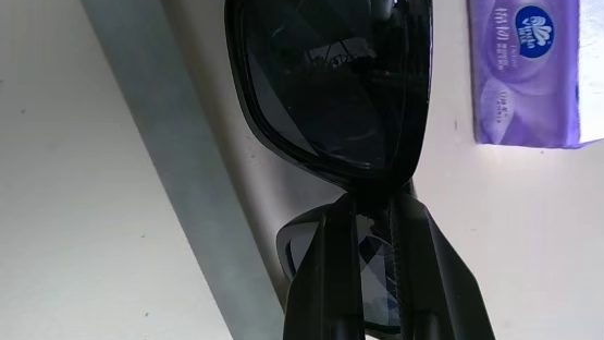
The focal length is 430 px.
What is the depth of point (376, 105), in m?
0.118
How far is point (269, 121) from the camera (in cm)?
12.7
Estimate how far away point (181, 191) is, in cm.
15.9
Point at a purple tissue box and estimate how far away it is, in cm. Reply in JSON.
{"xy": [555, 34], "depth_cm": 20.5}
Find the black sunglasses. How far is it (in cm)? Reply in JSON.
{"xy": [332, 53], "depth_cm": 11.6}
